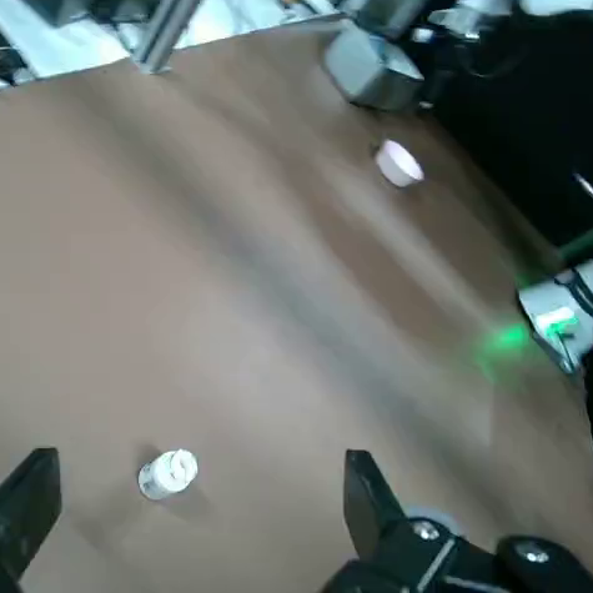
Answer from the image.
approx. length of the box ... 28 cm
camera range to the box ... 118 cm
